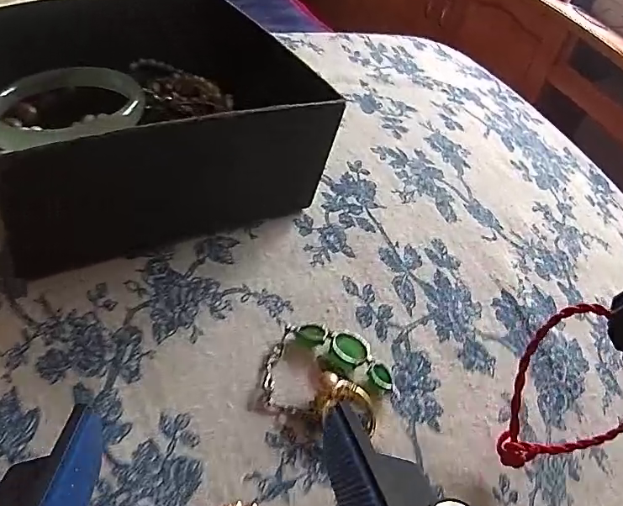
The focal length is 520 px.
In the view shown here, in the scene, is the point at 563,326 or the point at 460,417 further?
the point at 563,326

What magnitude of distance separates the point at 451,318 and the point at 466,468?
66mm

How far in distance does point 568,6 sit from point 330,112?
4.667 ft

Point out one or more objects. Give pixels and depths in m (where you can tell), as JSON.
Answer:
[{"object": "black box", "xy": [166, 185], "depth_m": 0.170}, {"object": "green-stone bracelet", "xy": [342, 349]}, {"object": "jade bangle", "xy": [65, 105]}]

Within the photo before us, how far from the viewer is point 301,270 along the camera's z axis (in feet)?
0.674

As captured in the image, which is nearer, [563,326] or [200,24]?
[563,326]

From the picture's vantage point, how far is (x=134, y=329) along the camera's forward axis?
16.5cm

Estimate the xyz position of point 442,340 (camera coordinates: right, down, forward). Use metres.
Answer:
(0.053, 0.034, 0.202)

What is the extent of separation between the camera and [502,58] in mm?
1296

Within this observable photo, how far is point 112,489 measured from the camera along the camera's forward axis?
4.98 inches

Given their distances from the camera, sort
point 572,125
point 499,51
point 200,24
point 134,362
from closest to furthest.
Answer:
point 134,362, point 200,24, point 499,51, point 572,125

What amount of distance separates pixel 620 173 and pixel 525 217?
121.8 cm

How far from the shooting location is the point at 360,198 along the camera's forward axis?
249 millimetres

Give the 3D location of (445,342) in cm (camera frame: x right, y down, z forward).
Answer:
(5.5, 3.5, 20.2)

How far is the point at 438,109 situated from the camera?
346 millimetres

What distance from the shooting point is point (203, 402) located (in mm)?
155

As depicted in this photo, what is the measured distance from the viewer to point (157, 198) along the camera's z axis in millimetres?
172

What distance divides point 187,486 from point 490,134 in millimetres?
304
